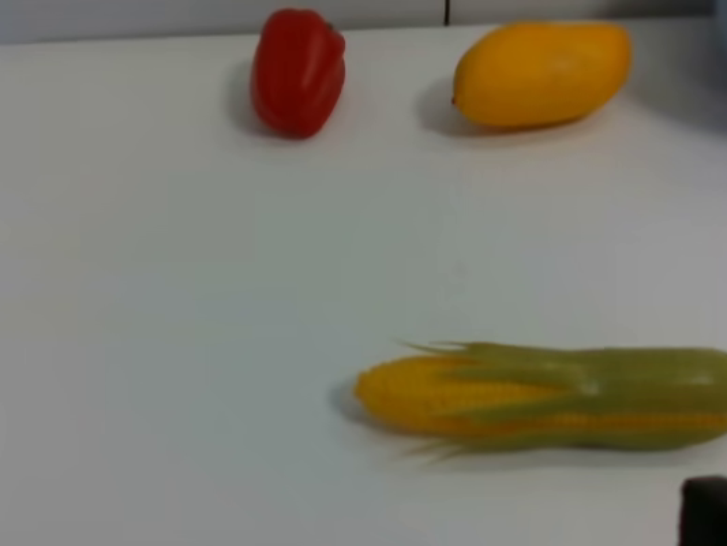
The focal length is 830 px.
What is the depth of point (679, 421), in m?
0.322
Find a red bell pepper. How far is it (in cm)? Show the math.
Position in the image: (298, 70)
Edges: (251, 73), (344, 73)
Span in pixels = 344 - 251 = 93 px
Actual span ≈ 5.4 cm
Depth = focal length * actual span / span in pixels = 830 * 5.4 / 93 = 48.2 cm
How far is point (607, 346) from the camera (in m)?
0.378
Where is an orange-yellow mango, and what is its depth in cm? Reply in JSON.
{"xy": [542, 73], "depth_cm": 44.2}
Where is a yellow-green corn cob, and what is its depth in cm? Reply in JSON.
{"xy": [561, 395], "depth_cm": 32.3}
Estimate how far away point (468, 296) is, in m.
0.400
